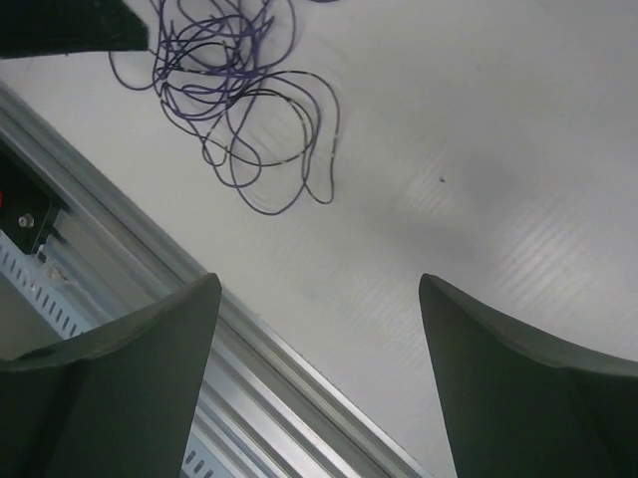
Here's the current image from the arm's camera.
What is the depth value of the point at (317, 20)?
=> Around 26.2 cm.
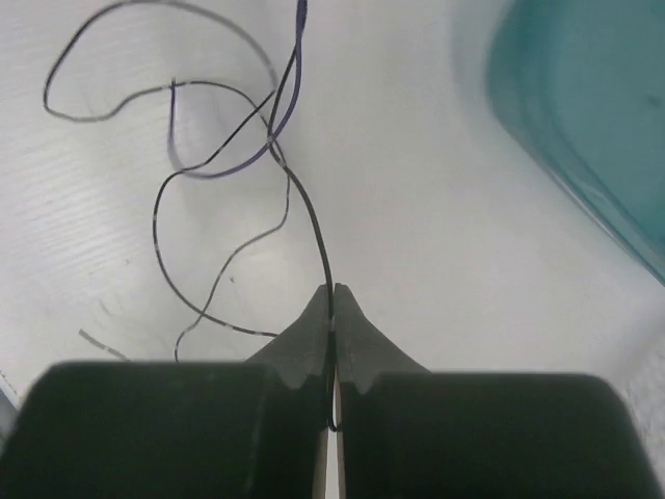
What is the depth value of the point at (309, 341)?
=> Around 9.4 cm.
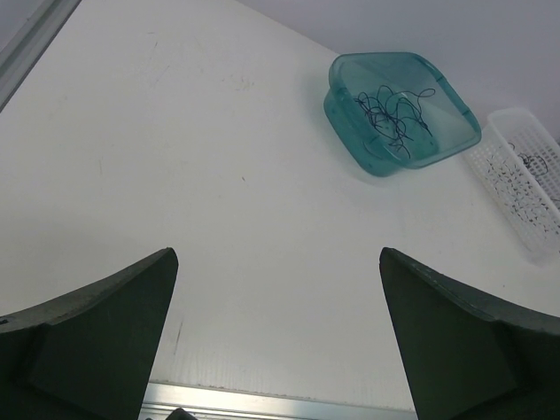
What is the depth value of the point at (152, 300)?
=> Around 12.1 cm.
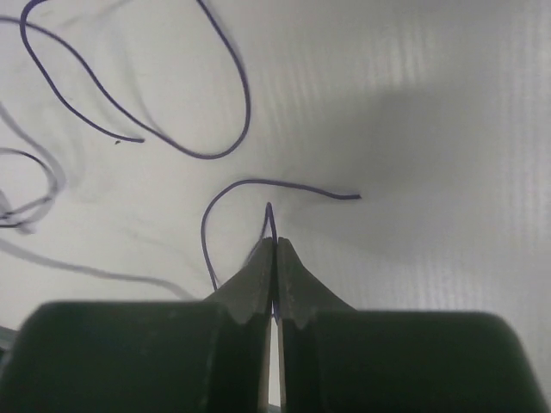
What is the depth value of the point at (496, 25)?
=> Around 10.5 cm.
